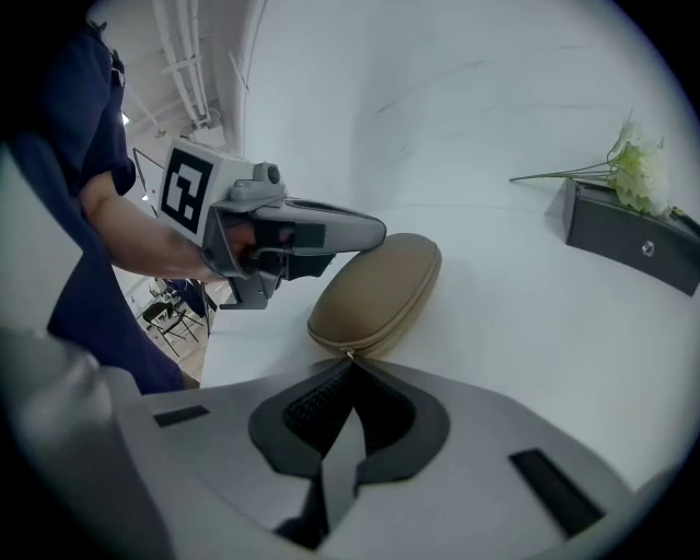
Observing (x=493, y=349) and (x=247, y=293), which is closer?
(x=493, y=349)

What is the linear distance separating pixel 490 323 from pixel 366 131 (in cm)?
60.7

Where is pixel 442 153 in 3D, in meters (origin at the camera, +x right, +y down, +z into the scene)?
(0.214, -0.302, 0.315)

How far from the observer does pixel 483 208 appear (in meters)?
0.307

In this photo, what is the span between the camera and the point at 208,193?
8.0cm

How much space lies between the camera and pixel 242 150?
196.3 centimetres

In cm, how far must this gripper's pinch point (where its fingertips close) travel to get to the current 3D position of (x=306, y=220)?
9.8

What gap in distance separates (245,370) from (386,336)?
17.9cm

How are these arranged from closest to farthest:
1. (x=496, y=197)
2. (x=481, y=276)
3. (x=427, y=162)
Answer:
1. (x=481, y=276)
2. (x=496, y=197)
3. (x=427, y=162)

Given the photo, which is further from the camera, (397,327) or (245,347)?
(245,347)

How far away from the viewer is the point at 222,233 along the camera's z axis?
0.091 metres

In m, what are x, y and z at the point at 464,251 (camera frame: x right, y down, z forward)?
(0.164, -0.041, 0.218)

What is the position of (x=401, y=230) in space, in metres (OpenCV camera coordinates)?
(0.108, -0.109, 0.356)

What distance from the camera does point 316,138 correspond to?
637 millimetres

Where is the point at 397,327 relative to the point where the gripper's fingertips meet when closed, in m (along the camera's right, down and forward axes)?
(0.038, -0.018, 0.005)

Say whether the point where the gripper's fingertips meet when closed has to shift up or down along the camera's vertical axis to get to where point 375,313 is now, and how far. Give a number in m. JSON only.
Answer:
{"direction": "up", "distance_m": 0.028}

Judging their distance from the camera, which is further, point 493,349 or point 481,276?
point 481,276

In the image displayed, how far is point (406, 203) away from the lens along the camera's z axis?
0.500m

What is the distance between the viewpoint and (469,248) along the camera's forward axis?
0.216 meters

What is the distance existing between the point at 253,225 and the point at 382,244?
0.105 meters

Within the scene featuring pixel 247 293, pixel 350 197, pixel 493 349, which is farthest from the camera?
pixel 350 197

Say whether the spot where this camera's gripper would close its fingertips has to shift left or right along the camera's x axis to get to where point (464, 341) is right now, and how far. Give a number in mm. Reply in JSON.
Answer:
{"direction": "right", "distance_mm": 101}

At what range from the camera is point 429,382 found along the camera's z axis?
7.0cm

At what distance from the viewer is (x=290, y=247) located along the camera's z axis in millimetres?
122

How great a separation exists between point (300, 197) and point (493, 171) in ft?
4.218

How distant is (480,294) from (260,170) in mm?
248

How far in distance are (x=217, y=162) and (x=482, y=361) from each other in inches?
9.28
